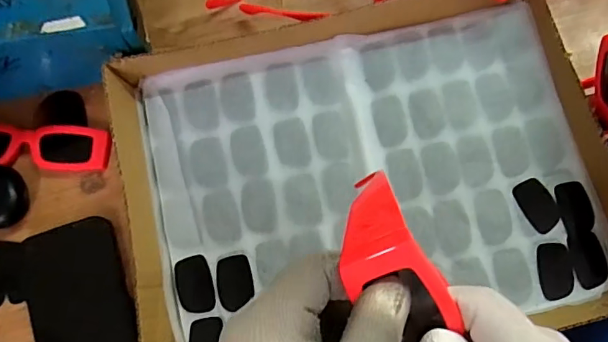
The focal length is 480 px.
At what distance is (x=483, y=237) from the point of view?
0.419 metres

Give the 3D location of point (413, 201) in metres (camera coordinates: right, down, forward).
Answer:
(0.102, 0.028, 0.434)

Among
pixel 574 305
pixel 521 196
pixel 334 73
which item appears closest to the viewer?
pixel 574 305

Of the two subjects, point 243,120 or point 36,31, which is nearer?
point 36,31

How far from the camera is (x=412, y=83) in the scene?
18.15 inches

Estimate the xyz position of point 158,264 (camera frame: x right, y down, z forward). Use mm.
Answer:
(-121, 80, 424)

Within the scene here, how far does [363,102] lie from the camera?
46.0 cm

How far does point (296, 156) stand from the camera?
1.493 feet

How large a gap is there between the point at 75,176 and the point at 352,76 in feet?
0.922

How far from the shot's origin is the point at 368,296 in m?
0.210

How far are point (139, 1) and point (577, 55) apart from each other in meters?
0.462

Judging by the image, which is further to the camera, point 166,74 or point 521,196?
point 166,74

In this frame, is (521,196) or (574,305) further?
(521,196)

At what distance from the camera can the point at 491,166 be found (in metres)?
0.437

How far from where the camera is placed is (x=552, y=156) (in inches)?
17.00

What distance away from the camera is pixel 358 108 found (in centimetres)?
45.7

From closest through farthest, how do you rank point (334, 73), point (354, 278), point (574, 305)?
point (354, 278) → point (574, 305) → point (334, 73)

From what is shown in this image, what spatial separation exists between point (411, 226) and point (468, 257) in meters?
0.058

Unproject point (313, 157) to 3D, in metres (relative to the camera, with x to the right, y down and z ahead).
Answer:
(0.010, -0.012, 0.455)

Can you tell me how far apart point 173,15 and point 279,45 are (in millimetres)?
139

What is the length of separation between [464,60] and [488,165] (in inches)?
4.29

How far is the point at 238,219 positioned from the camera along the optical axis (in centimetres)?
44.6

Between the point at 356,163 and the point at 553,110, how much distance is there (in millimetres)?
198
